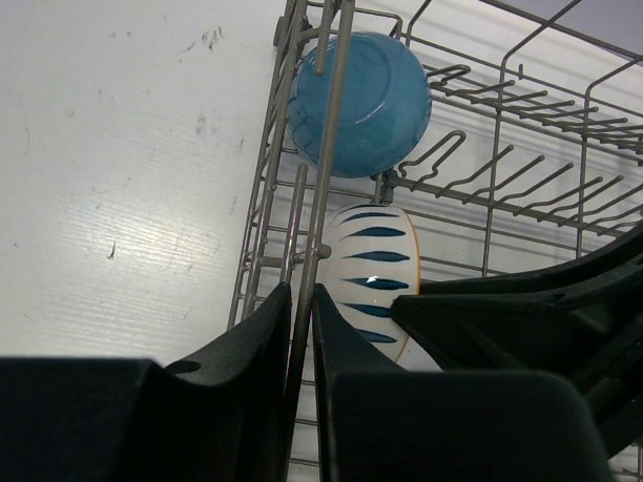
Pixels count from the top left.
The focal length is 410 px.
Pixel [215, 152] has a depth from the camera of 36.8 centimetres.
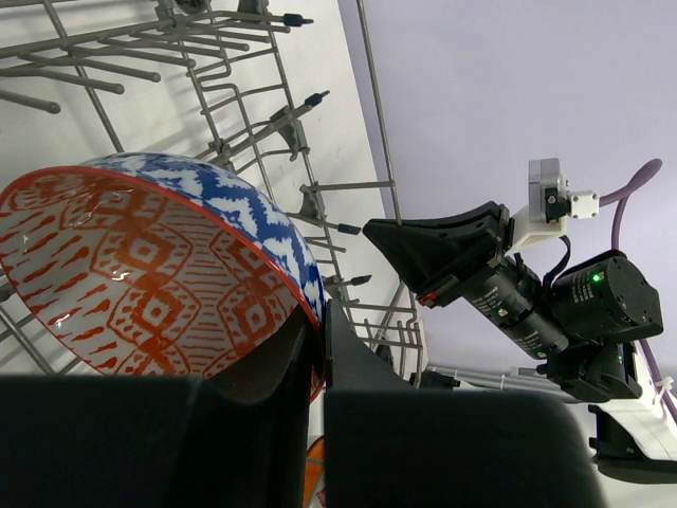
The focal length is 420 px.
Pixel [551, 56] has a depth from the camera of 58.8 centimetres.
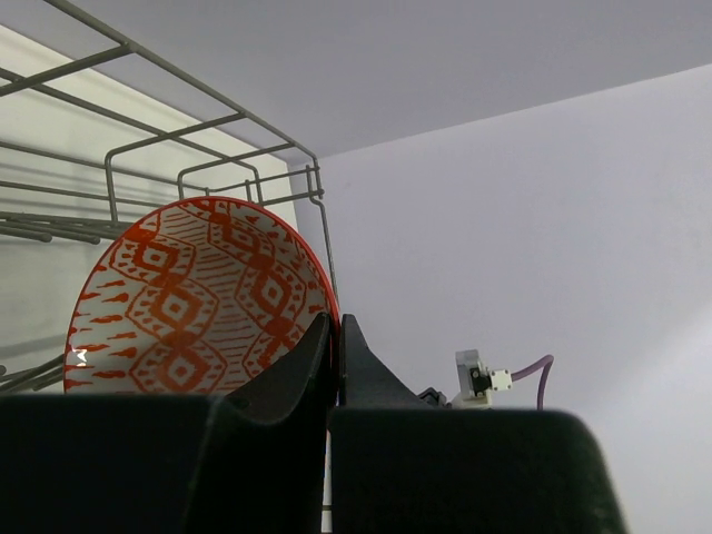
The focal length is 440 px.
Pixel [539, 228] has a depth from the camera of 74.9 centimetres.
